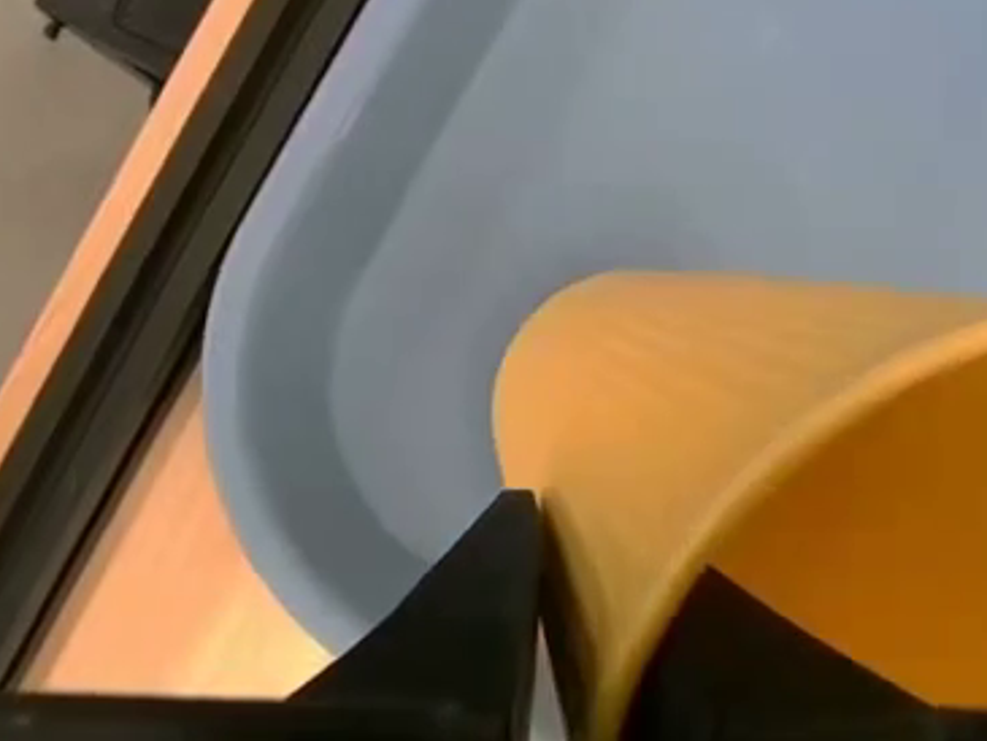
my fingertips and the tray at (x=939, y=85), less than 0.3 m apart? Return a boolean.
True

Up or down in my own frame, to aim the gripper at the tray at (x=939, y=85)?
Up

